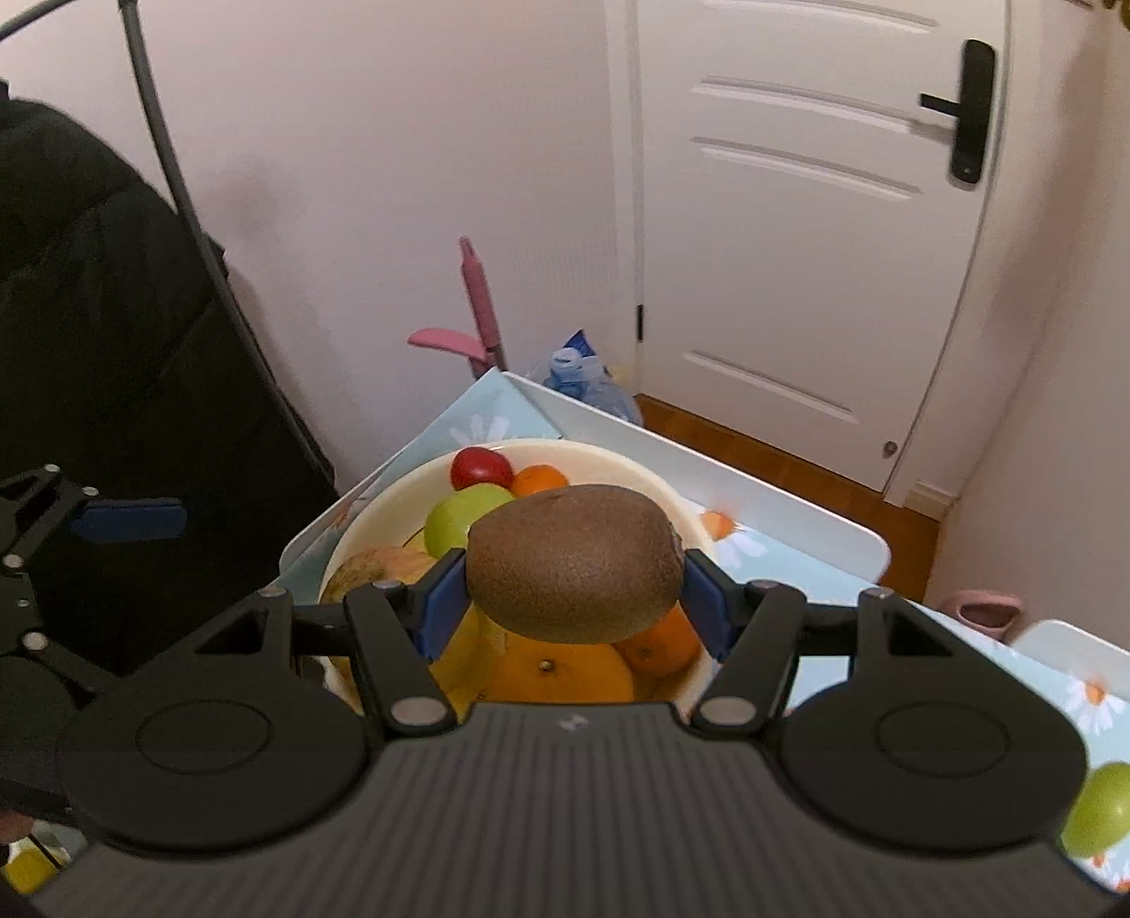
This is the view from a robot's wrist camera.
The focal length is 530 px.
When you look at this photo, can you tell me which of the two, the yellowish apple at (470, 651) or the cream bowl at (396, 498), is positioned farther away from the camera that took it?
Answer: The cream bowl, it's more distant.
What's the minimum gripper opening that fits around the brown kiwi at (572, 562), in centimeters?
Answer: Just about 5.5 cm.
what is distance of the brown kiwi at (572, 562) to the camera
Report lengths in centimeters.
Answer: Maybe 12.2 cm.
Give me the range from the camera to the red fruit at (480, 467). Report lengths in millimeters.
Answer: Approximately 288 mm.
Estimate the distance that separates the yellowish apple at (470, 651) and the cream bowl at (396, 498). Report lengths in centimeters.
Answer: ~11.8 cm
